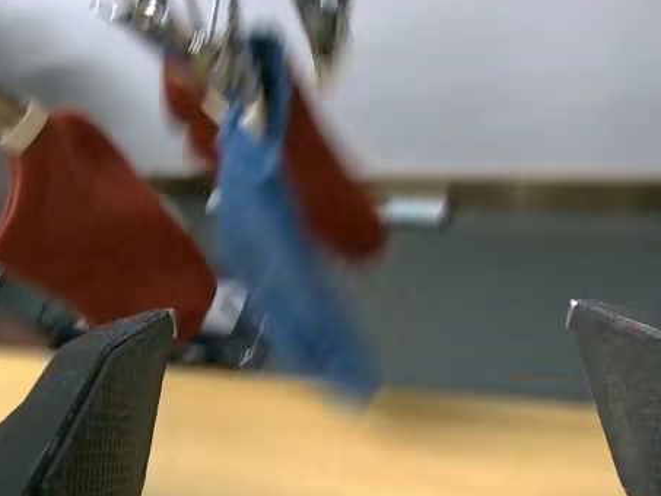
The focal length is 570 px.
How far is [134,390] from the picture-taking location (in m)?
0.08

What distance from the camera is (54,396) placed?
6.9 cm

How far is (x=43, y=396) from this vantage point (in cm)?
6.9

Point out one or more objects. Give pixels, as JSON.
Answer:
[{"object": "hanging blue sock", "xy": [277, 266]}]

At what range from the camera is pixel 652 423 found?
8.0 cm

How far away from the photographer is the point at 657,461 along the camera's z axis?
0.257 feet

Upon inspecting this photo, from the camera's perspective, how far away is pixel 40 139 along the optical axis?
308 mm

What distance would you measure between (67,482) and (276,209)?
173 millimetres

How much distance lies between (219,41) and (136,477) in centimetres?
18.4

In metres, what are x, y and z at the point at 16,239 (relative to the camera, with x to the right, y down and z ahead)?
(-0.175, -0.004, 0.314)

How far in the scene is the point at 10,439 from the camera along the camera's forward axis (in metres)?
0.06

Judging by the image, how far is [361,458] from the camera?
0.33 meters

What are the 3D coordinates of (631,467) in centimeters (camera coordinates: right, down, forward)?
(4.6, 3.3, 8.6)
